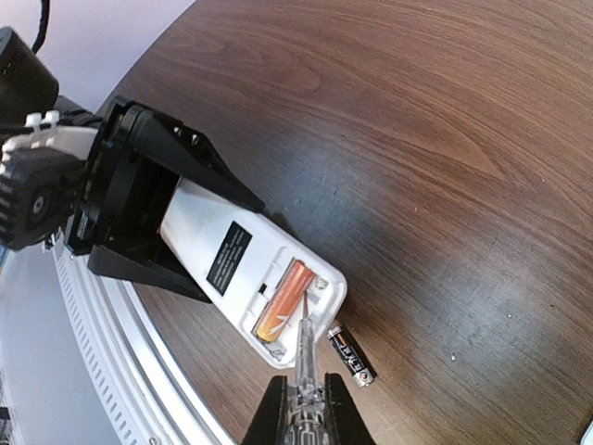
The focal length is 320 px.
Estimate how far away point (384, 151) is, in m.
0.224
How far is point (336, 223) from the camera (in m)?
0.220
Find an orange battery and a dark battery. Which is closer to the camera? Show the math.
Orange battery: at (297, 278), depth ≈ 13.8 cm
Dark battery: at (343, 342), depth ≈ 18.2 cm
Comparison: 13.8 < 18.2
Answer: orange battery
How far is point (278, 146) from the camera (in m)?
0.266
